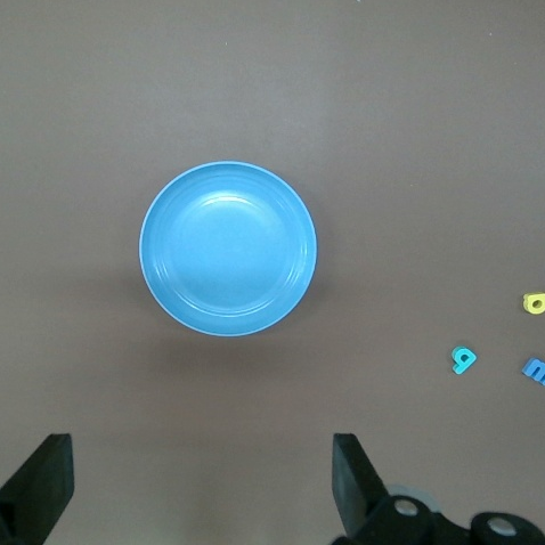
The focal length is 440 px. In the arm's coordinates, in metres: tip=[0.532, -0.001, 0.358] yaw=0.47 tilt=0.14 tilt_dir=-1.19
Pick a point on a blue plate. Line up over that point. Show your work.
Blue plate: at (228, 250)
Going straight down, the gripper lands at: (226, 260)
Gap right in the picture ~ 0.004 m
Gap up in the picture ~ 0.012 m
Picture right, in the arm's axes = (cos(yaw), sin(yaw)) = (cos(0.47), sin(0.47)) = (0.892, 0.453)
Picture up, in the arm's axes = (-sin(yaw), cos(yaw)) = (-0.453, 0.892)
Move = gap right * picture right + gap up * picture up = 0.004 * (0.892, 0.453) + 0.012 * (-0.453, 0.892) = (-0.002, 0.013) m
Goal = tip + move = (0.532, -0.001) + (-0.002, 0.013) = (0.530, 0.012) m
Distance to move = sqrt((-0.002)**2 + 0.013**2) = 0.013 m
Lined up before moving (within 0.02 m)? 0.013 < 0.02, so yes
